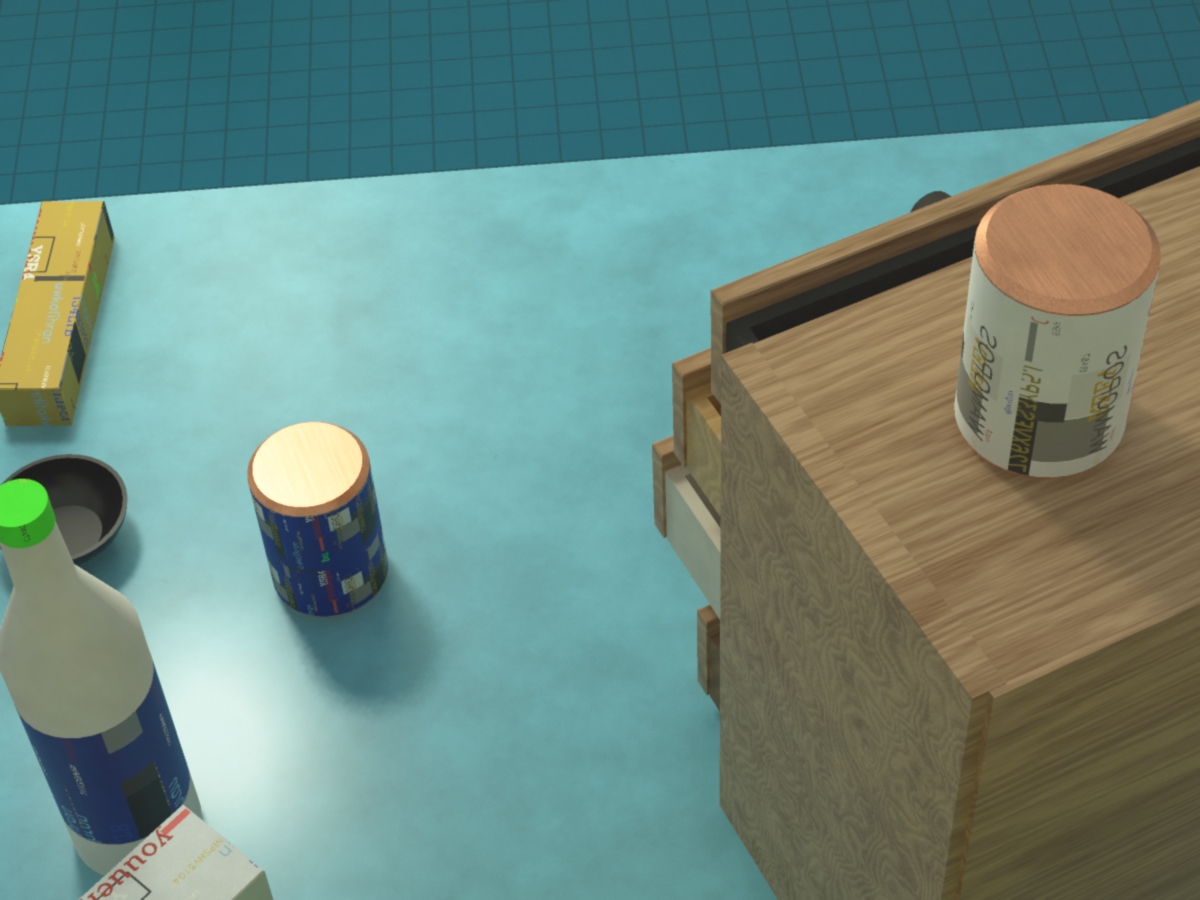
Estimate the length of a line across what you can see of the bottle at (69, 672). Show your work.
Actual span ≈ 7.4 cm
Edge pixels: (11, 697), (145, 641)
Span in the image = sqrt((145 - 11)^2 + (697 - 641)^2) = 145 px
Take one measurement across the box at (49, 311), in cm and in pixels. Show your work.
Actual span ≈ 5.5 cm
Edge pixels: (15, 304), (94, 322)
Span in the image = sqrt((94 - 15)^2 + (322 - 304)^2) = 81 px
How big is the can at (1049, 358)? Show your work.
Actual span ≈ 12.6 cm
Edge pixels: (1030, 476), (1078, 186)
Span in the image = sqrt((1078 - 1030)^2 + (476 - 186)^2) = 294 px
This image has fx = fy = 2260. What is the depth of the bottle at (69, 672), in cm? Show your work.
Distance = focal length * actual span / span in the image = 2260 * 7.4 / 145 = 115.3 cm
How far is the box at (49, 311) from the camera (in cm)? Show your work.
Distance = focal length * actual span / span in the image = 2260 * 5.5 / 81 = 153.5 cm
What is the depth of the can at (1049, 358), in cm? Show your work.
Distance = focal length * actual span / span in the image = 2260 * 12.6 / 294 = 96.9 cm
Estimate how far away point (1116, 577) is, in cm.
93.6
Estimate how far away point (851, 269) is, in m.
1.097
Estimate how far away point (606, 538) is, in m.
1.453
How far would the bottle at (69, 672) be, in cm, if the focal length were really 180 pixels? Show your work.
Distance = focal length * actual span / span in the image = 180 * 7.4 / 145 = 9.2 cm
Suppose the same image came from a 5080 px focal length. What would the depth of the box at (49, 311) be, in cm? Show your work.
Distance = focal length * actual span / span in the image = 5080 * 5.5 / 81 = 344.9 cm
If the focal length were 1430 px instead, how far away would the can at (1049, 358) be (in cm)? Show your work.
Distance = focal length * actual span / span in the image = 1430 * 12.6 / 294 = 61.3 cm
